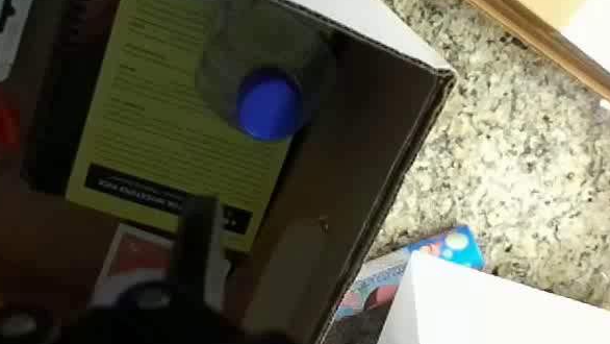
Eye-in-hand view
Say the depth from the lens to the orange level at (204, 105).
I don't see the orange level anywhere in the frame.
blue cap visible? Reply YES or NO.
YES
